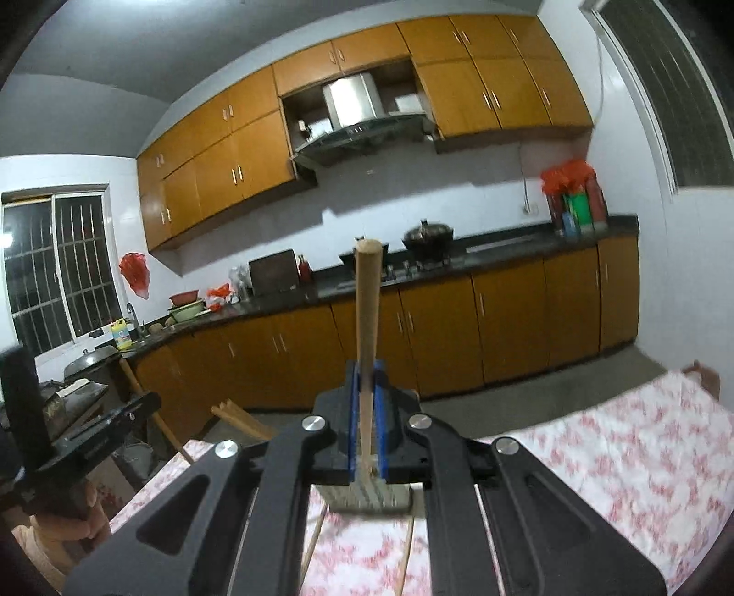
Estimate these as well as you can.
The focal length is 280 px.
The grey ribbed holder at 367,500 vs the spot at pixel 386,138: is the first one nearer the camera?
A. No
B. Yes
B
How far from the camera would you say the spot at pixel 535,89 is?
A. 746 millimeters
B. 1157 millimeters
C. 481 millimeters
B
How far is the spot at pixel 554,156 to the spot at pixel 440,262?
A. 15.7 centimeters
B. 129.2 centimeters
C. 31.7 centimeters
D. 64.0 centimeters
B
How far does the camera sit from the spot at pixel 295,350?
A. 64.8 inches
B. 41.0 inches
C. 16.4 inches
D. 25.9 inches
A
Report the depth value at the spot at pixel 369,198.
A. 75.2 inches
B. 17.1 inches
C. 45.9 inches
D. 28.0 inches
A
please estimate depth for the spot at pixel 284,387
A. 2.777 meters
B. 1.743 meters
B
